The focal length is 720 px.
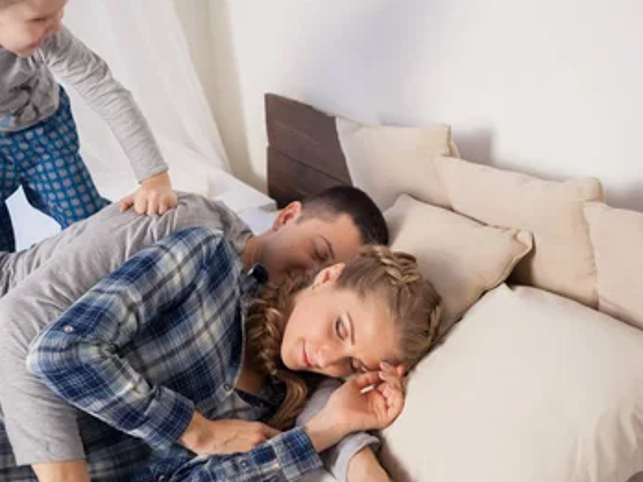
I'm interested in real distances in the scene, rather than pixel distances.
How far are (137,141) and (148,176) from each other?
0.10 metres

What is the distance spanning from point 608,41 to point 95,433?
1.15 m

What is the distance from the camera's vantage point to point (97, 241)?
53.7 inches

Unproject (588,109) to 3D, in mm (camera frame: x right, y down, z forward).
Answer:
(498, -243, 1380)

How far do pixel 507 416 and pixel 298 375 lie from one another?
482mm

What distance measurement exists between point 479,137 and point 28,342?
1033mm

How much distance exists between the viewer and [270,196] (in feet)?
7.97

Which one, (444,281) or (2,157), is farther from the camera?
(2,157)

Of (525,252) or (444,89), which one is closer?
(525,252)

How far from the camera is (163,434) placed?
116 centimetres

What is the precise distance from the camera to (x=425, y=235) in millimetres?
1518

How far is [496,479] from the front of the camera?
1.04m

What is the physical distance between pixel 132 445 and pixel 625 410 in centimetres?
82

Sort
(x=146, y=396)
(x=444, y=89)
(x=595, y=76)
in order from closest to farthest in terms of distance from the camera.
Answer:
(x=146, y=396)
(x=595, y=76)
(x=444, y=89)

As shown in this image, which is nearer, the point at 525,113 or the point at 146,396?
the point at 146,396

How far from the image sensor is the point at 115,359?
112 centimetres

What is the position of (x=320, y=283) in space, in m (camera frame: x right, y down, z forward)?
(0.00, 0.08, 1.39)

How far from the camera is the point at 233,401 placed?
53.7 inches

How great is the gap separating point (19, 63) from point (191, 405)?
0.93 metres

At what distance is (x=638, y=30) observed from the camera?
1270 millimetres

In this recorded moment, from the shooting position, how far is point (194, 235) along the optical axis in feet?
4.33

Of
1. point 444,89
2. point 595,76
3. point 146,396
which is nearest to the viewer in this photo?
point 146,396

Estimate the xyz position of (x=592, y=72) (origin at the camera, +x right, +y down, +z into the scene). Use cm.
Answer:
(50, -31, 136)
